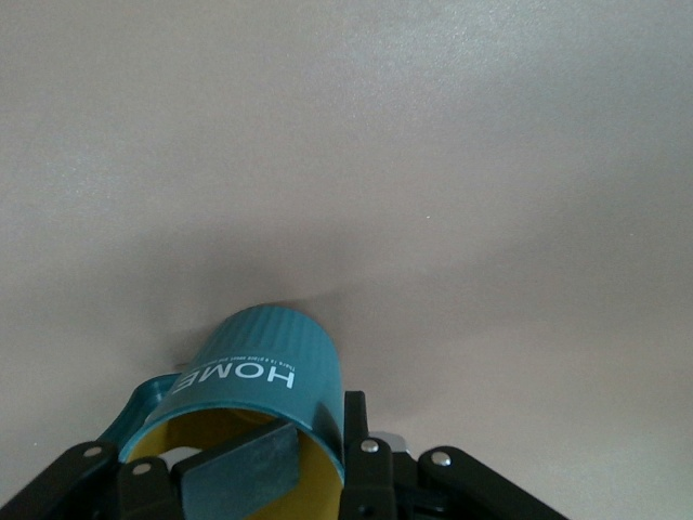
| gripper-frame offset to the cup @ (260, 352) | 2.4 centimetres left, then 2.3 centimetres up, then 0.5 centimetres forward |
